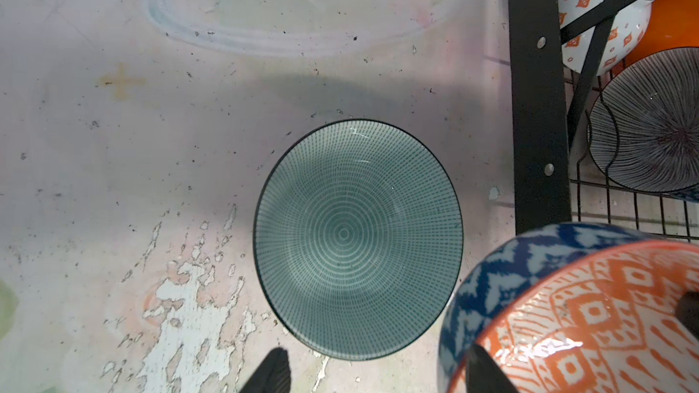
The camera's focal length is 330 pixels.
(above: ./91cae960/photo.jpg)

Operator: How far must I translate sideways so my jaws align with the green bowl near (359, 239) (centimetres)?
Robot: Left: 0.8 cm.
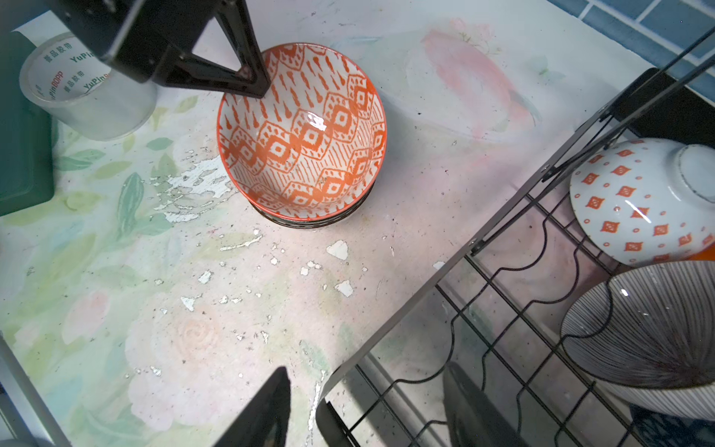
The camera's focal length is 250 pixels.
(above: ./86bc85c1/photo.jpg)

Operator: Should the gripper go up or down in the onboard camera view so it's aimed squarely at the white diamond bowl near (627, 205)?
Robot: Up.
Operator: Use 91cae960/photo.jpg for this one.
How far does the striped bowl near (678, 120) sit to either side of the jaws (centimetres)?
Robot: Right: 28.1 cm.
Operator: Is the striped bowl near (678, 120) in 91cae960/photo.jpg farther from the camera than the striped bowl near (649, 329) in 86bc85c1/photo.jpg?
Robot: Yep.
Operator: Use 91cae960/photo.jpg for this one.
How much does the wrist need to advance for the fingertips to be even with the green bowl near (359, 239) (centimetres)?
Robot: 11.1 cm.
